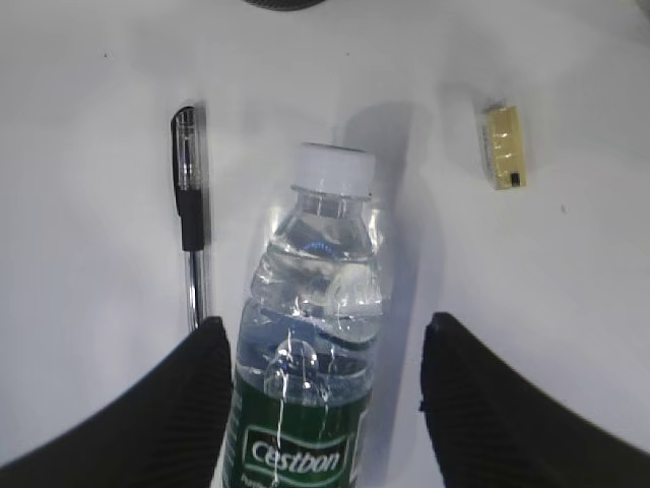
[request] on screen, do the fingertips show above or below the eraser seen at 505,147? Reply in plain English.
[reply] The fingertips appear below the eraser seen at 505,147 in the frame.
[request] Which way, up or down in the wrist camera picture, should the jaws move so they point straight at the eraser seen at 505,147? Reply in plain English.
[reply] The gripper, to aim squarely at the eraser seen at 505,147, must move in the image up.
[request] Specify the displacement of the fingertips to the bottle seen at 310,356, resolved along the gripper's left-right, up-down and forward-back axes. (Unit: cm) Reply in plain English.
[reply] In the end effector's own frame, reaching the bottle seen at 310,356 takes a move of 0.4 centimetres to the left, 5.3 centimetres down and 5.5 centimetres forward.
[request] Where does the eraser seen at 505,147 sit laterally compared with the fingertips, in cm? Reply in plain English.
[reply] With respect to the gripper tips, the lateral displacement of the eraser seen at 505,147 is 7.3 centimetres to the right.
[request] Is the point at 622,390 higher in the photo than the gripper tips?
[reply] No.
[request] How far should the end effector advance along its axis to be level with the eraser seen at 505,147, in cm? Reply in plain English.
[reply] The along-axis distance from the fingertips to the eraser seen at 505,147 works out to 8.9 centimetres.
